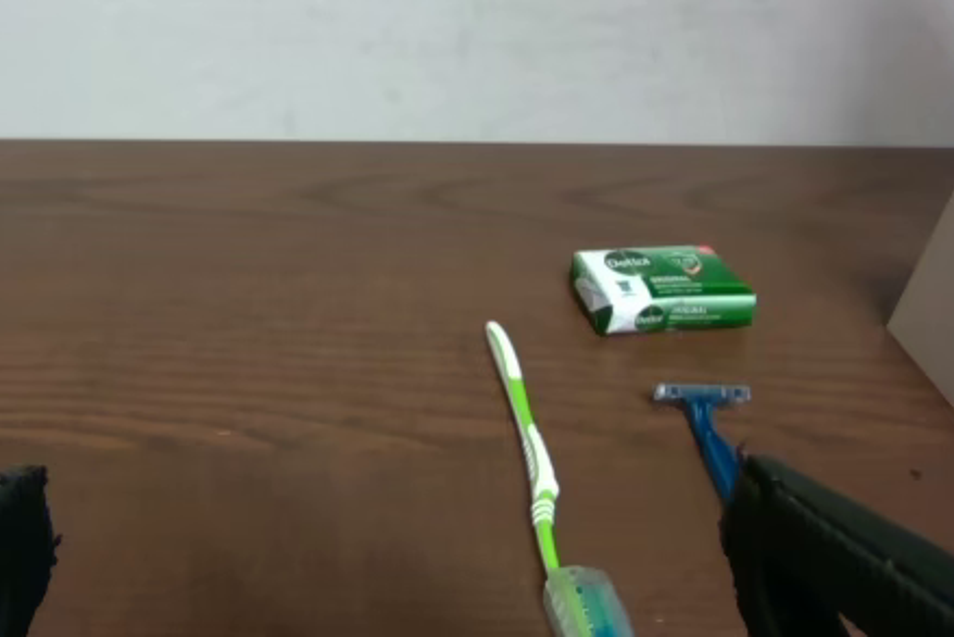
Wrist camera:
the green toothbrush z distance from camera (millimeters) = 249
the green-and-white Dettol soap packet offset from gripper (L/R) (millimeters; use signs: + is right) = 159
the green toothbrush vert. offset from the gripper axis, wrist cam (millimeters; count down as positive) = 148
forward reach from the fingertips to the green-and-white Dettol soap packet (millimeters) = 266
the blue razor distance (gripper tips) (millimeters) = 293
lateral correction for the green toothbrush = right
